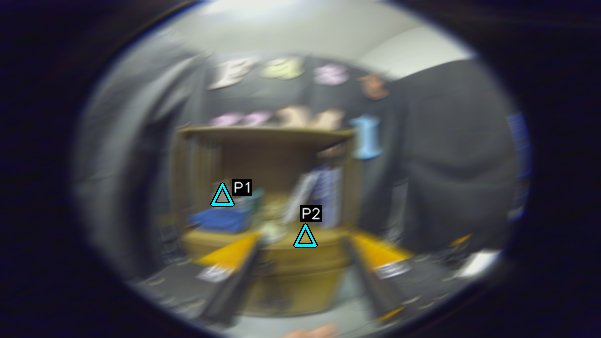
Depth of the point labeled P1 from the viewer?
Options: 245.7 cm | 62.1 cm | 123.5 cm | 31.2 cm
62.1 cm

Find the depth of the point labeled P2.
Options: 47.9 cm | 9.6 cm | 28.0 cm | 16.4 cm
47.9 cm

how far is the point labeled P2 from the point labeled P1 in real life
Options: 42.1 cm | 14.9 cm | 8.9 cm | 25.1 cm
42.1 cm

